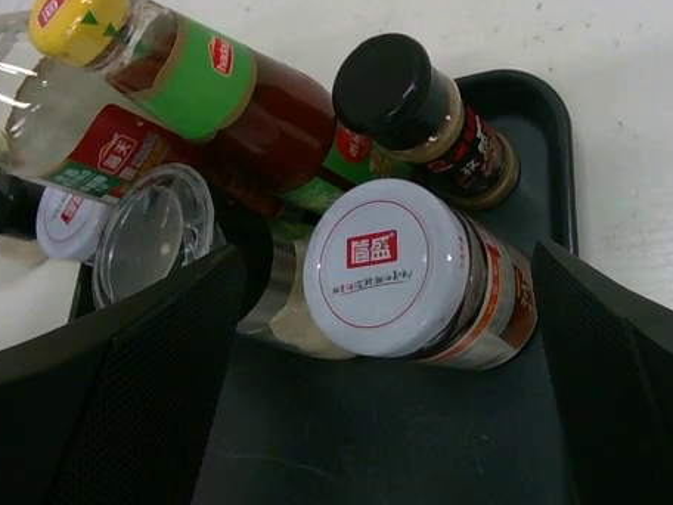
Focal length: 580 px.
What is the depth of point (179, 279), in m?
0.116
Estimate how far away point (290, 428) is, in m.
0.306
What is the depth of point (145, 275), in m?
0.198
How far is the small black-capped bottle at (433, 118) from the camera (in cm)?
22.6
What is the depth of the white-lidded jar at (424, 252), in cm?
19.1
